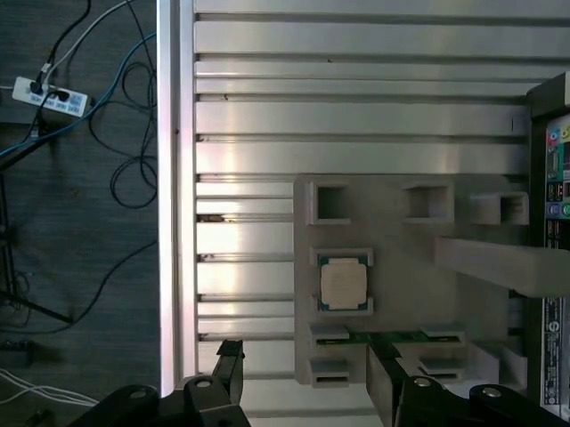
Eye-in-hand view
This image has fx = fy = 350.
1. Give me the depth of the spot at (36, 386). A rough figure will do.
Depth: 117 cm.
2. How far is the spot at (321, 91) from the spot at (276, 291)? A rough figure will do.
Close to 20 cm.
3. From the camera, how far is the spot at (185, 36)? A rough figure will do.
34 cm or so.
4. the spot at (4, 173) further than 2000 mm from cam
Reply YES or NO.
NO
